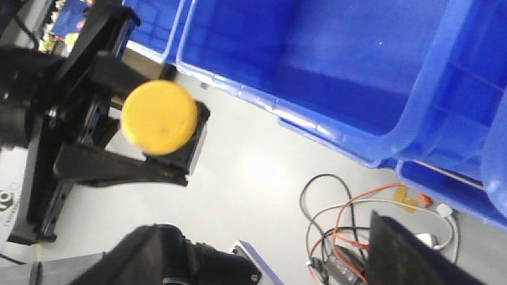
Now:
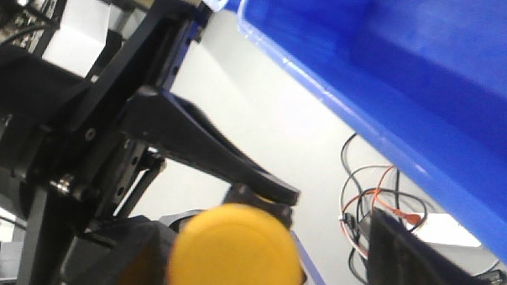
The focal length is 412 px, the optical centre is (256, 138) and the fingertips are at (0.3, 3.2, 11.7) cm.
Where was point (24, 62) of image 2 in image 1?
[23, 51]
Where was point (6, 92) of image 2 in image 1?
[10, 63]
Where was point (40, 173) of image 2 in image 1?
[38, 103]
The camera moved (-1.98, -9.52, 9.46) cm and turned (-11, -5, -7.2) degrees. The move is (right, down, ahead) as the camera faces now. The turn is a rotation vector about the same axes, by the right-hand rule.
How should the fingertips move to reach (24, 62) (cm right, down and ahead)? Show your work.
In image 1: (23, 51)
Lens distortion: small
Without the rotation = (23, 51) rotated by (11, 5, 7.2) degrees = (72, -58)
Parallax in y = -58 - 62 = -120 px
Pixels from centre = -58 - 138 = -196 px
Depth = (focal length * move down - pixels from centre * move ahead) / parallax = (412 * (-9.52) - (-196) * 9.46) / (-120) = (-3922.24 - (-1854.16)) / (-120) = -2068.08 / (-120) = 17.2 cm
Right of the camera ≈ -9.5 cm
Down from the camera ≈ -3.1 cm
Offset = (right, down, depth) - fingertips = (-9.5, -3.1, 17.2) - (0.3, 3.2, 11.7) = (-9.8, -6.3, 5.5) cm
If I closed now, would that point be between the fingertips? no
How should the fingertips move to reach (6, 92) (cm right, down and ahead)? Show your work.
In image 1: (10, 63)
Lens distortion: small
Without the rotation = (10, 63) rotated by (11, 5, 7.2) degrees = (59, -46)
Parallax in y = -46 - 92 = -138 px
Pixels from centre = -46 - 138 = -184 px
Depth = (focal length * move down - pixels from centre * move ahead) / parallax = (412 * (-9.52) - (-184) * 9.46) / (-138) = (-3922.24 - (-1740.64)) / (-138) = -2181.6 / (-138) = 15.8 cm
Right of the camera = (x - centre x) * depth / focal length = (6 - 256) * 15.8 / 412 = -9.6 cm
Down from the camera = (y - centre y) * depth / focal length = (92 - 138) * 15.8 / 412 = -1.8 cm
Offset = (right, down, depth) - fingertips = (-9.6, -1.8, 15.8) - (0.3, 3.2, 11.7) = (-9.9, -5.0, 4.1) cm
If I closed now, would that point be between the fingertips? no
